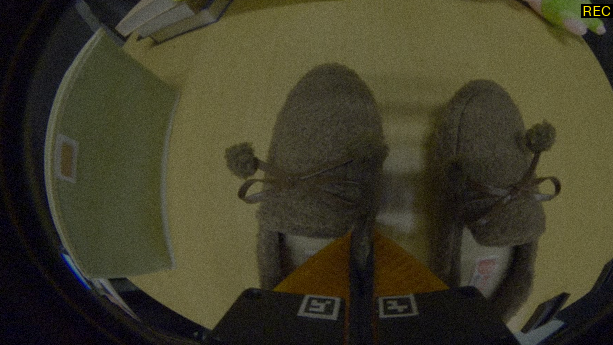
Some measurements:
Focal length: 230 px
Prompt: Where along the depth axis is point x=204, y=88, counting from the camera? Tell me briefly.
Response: Maybe 26.1 cm.

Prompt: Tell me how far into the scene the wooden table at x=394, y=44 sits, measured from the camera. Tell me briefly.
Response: 20.1 cm, roughly.

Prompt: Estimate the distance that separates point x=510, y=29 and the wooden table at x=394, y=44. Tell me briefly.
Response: Straight line: 19.8 cm.

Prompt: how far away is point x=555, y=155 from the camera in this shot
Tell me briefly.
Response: Maybe 14.5 cm.

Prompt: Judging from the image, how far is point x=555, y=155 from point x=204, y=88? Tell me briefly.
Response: 45.4 cm

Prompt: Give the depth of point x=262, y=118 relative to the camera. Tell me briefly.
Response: Close to 23.6 cm.

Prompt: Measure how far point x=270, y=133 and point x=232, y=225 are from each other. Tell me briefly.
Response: roughly 12.0 cm

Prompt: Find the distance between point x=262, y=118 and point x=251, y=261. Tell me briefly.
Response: Somewhere around 17.5 cm.

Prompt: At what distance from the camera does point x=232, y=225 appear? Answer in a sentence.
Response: That's 23.5 cm.

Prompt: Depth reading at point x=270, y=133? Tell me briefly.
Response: Approximately 23.3 cm.

